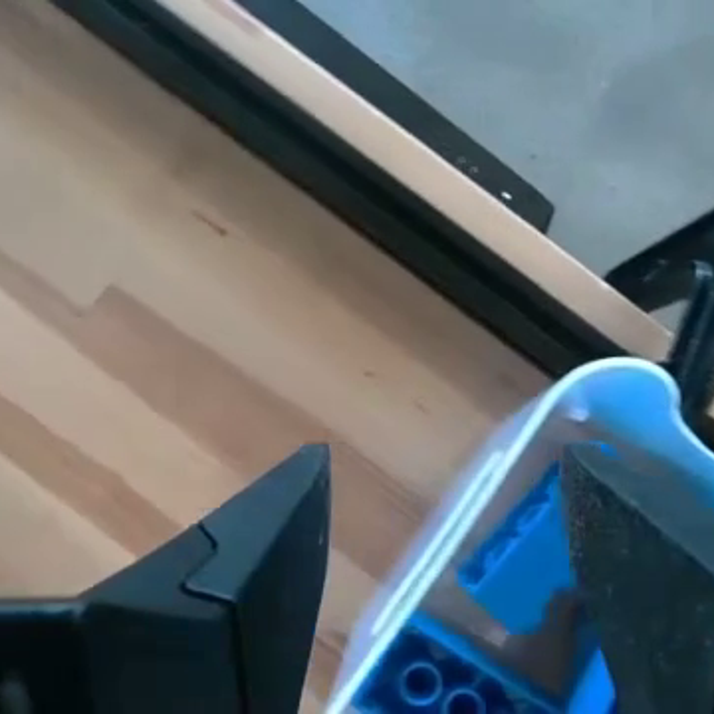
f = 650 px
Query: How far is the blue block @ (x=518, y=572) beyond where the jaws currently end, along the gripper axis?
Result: around 7.8 centimeters
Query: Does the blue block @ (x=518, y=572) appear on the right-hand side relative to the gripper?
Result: yes
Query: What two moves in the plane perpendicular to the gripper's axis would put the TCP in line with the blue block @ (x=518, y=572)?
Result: right 3.1 centimeters; down 8.3 centimeters
